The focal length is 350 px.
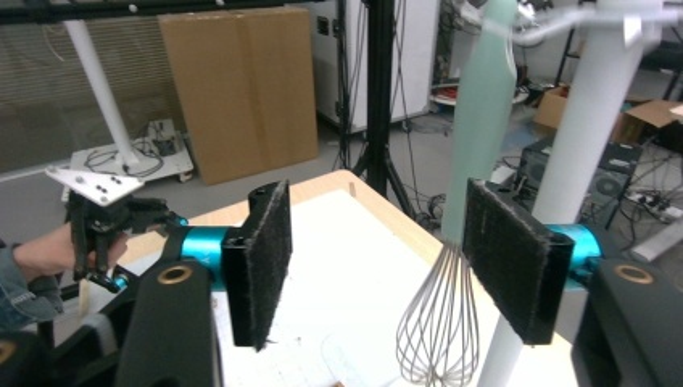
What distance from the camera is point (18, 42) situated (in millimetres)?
1971

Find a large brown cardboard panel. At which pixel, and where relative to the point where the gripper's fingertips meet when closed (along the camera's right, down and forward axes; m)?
(240, 89), offset (-0.549, -0.558, 1.759)

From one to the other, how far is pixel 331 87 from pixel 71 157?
181.3 cm

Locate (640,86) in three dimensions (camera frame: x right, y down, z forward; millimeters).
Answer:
(1973, -702, 2297)

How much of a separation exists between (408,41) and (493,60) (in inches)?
92.29

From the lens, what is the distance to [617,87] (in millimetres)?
133

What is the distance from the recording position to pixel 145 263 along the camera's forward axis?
2.048 feet

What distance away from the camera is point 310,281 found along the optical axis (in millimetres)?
572

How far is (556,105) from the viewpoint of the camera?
2.294 meters

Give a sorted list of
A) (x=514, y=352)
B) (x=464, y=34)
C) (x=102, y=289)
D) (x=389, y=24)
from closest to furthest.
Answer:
(x=514, y=352)
(x=102, y=289)
(x=389, y=24)
(x=464, y=34)

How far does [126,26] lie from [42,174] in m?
1.106

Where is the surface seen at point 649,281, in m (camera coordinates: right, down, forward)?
(0.054, 0.016, 0.061)

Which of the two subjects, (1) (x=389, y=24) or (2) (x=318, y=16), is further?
(2) (x=318, y=16)

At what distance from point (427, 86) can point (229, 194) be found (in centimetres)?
158.6

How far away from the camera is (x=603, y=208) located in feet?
4.847

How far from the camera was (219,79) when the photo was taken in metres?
1.802

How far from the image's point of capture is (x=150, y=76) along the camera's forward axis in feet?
7.580

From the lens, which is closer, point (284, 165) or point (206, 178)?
point (206, 178)
